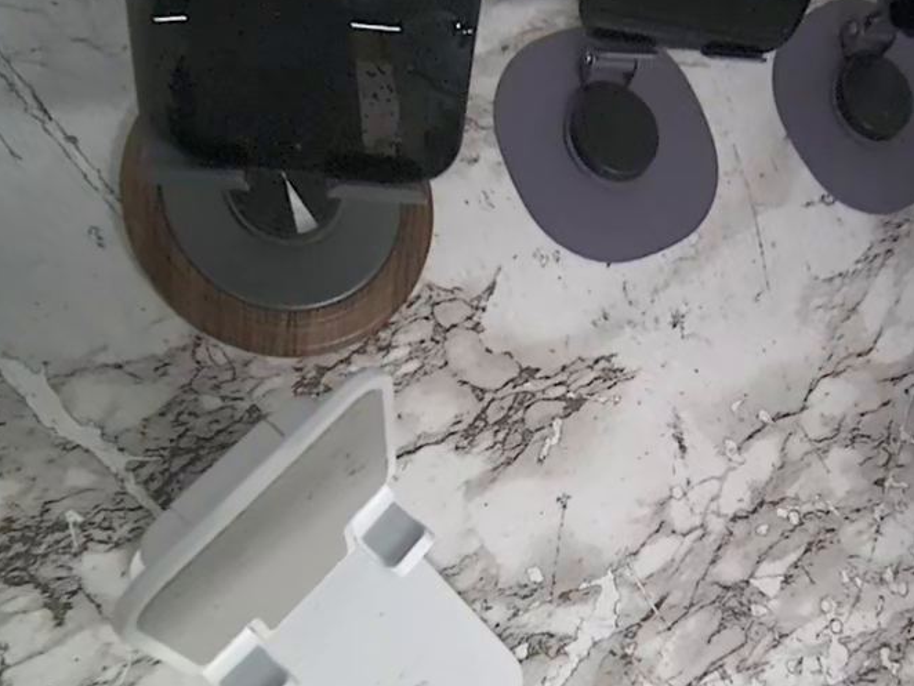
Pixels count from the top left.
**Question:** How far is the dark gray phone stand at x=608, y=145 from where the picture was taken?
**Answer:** 0.329 m

